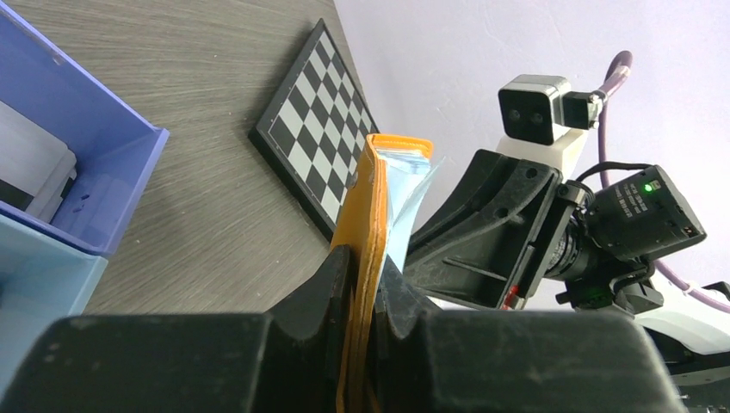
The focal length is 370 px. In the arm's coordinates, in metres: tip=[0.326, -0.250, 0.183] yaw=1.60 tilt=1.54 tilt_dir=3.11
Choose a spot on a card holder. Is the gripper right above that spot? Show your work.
Card holder: pixel (374, 228)
Where the gripper would land: (100, 319)
Error right in the picture: about -0.032 m (measured in the arm's xy plane; from this camera angle, the point appears right of the landing spot)
Error up in the picture: about -0.013 m (measured in the arm's xy plane; from this camera angle, the point appears above the landing spot)
Picture right, in the arm's axes = (cos(yaw), sin(yaw)) = (cos(1.60), sin(1.60)) = (-0.029, 1.000)
Picture up, in the arm's axes = (-sin(yaw), cos(yaw)) = (-1.000, -0.029)
Move = error right * picture right + error up * picture up = -0.032 * (-0.029, 1.000) + (-0.013) * (-1.000, -0.029) = (0.014, -0.032) m
Goal = tip + move = (0.326, -0.250) + (0.014, -0.032) = (0.340, -0.282) m
Distance to move = sqrt(0.014^2 + (-0.032)^2) = 0.035 m
Lined up (within 0.02 m)? 0.035 >= 0.02, so no
